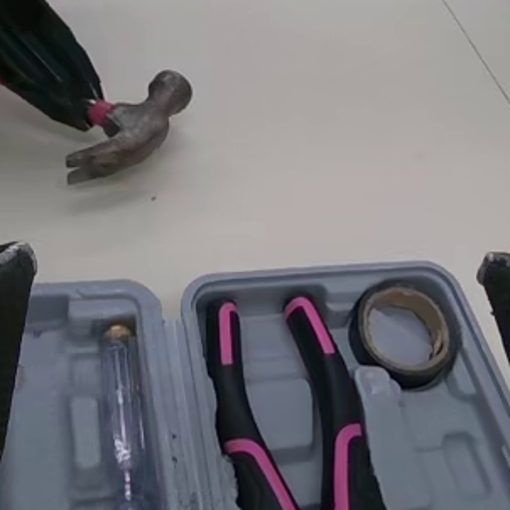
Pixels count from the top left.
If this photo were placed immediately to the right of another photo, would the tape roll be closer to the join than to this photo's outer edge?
No.
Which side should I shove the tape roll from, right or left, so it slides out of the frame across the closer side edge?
Left.
